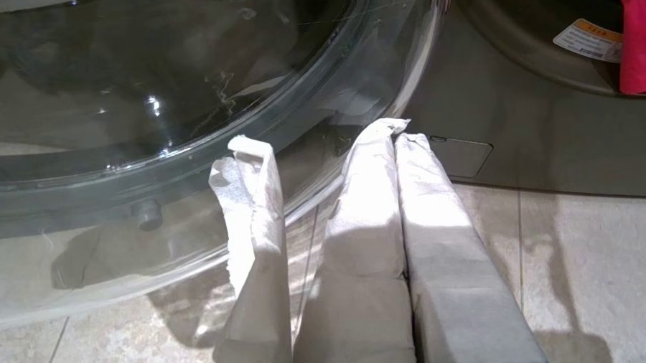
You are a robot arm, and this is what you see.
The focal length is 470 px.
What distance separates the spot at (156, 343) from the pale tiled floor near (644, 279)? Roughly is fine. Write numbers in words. Seven hundred seventy-nine millimetres
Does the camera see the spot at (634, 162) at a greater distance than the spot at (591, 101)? Yes
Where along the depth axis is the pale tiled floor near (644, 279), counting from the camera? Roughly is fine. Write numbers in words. Seven hundred fifteen millimetres
